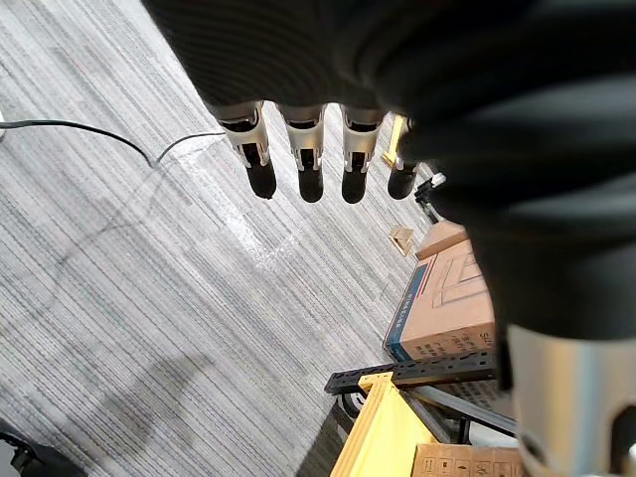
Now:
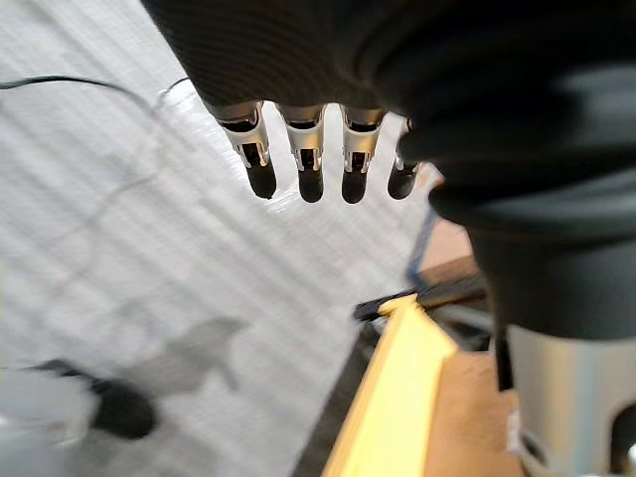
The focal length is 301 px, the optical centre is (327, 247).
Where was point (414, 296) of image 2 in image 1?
[391, 374]
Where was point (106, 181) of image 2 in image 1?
[91, 224]
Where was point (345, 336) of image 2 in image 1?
[317, 411]
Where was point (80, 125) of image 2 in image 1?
[80, 168]
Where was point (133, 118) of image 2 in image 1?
[134, 168]
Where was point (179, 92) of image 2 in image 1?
[185, 148]
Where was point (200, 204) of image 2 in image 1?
[184, 255]
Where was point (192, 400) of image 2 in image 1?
out of view
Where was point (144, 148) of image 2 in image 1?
[139, 196]
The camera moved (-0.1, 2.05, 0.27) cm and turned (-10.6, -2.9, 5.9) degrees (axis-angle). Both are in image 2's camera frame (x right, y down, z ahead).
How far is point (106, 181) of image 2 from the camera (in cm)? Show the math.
Same point in image 1: (91, 224)
Lens distortion: small
Corrected for the turn = (91, 224) rotated by (10.6, 2.9, -5.9) degrees = (106, 192)
Shift in y = 192 - 181 = 11 px
Pixels from centre = 192 - 247 = -55 px
Depth = (focal length × move down - pixels from centre × move ahead) / shift = (301 × 2.05 - (-55) × 0.27) / 11 = (617.05 - (-14.85)) / 11 = 631.9 / 11 = 57.4 cm
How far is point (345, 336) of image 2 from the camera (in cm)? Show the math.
Same point in image 1: (317, 411)
Lens distortion: small
Corrected for the turn = (317, 411) rotated by (10.6, 2.9, -5.9) degrees = (345, 344)
Shift in y = 344 - 336 = 8 px, too small to triangulate
Depth ≈ 77.3 cm
